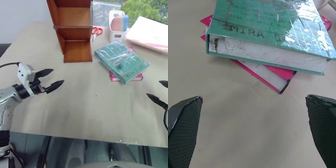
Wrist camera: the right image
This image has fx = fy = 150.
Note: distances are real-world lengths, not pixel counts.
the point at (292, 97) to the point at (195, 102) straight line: 13.3 cm
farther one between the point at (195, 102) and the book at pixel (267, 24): the book at pixel (267, 24)
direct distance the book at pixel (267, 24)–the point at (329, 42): 8.6 cm
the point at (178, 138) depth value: 6.3 cm
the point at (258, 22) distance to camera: 19.1 cm
